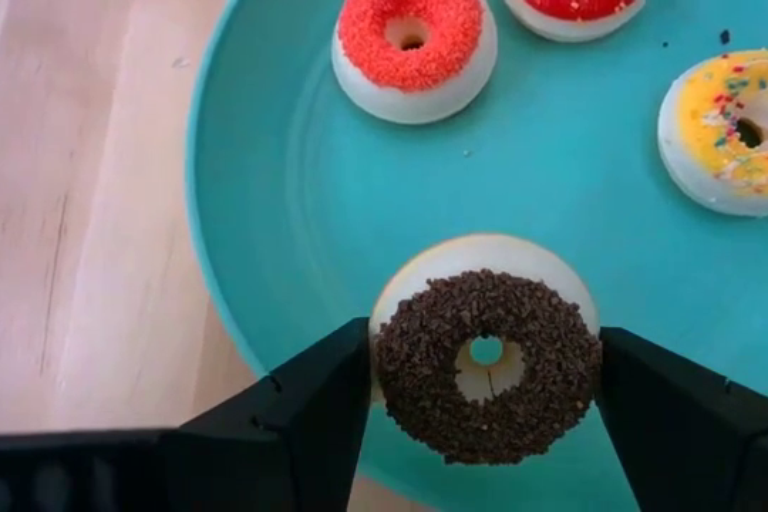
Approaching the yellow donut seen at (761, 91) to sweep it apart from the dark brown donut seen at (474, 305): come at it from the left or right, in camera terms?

Left

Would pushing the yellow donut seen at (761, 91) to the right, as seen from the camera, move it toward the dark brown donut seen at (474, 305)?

No

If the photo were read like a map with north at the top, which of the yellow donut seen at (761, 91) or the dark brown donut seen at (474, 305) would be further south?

The dark brown donut

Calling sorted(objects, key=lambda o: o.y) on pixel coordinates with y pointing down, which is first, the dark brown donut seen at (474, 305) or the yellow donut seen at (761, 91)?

The yellow donut

